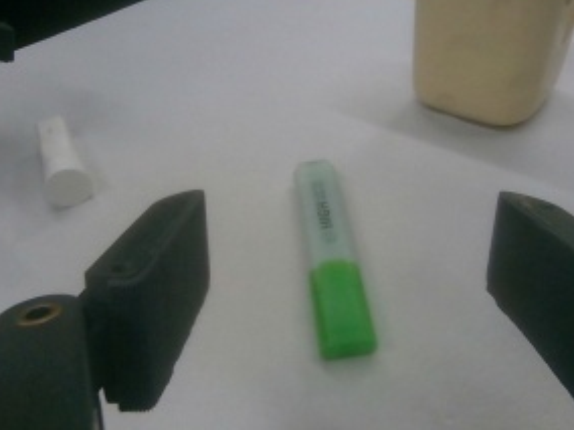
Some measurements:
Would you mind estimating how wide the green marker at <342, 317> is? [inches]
It's about 0.8 inches across.
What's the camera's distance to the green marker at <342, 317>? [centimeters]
18.3 centimeters or so.
